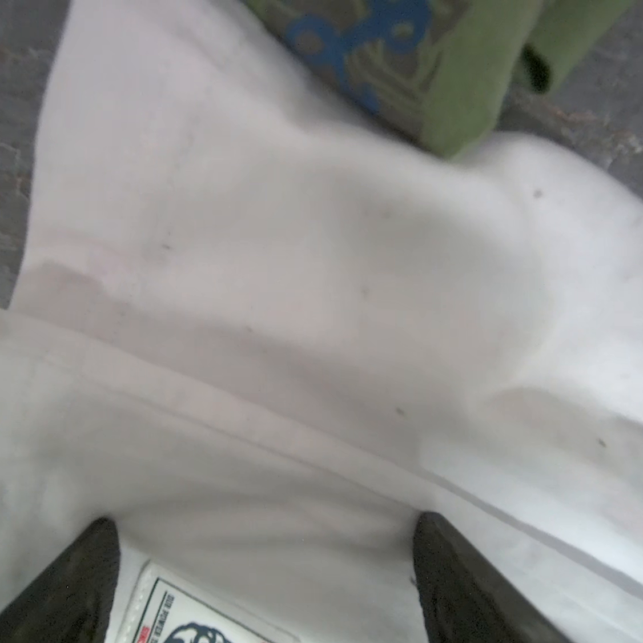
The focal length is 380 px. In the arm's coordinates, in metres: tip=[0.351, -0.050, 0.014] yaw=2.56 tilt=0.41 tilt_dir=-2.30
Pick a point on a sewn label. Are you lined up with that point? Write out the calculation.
Sewn label: pixel (199, 634)
Where the gripper would land: (262, 548)
Offset right in the picture ≈ -0.016 m
Offset up in the picture ≈ -0.023 m
Picture right, in the arm's axes = (cos(yaw), sin(yaw)) = (cos(2.56), sin(2.56)) = (-0.836, 0.549)
Picture up, in the arm's axes = (-sin(yaw), cos(yaw)) = (-0.549, -0.836)
Move = offset right * picture right + offset up * picture up = -0.016 * (-0.836, 0.549) + (-0.023) * (-0.549, -0.836) = (0.026, 0.010) m
Target = tip + move = (0.351, -0.050) + (0.026, 0.010) = (0.377, -0.040) m
Length of the move = sqrt(0.026^2 + 0.010^2) = 0.028 m
Lined up (within 0.02 m)? 0.028 >= 0.02, so no
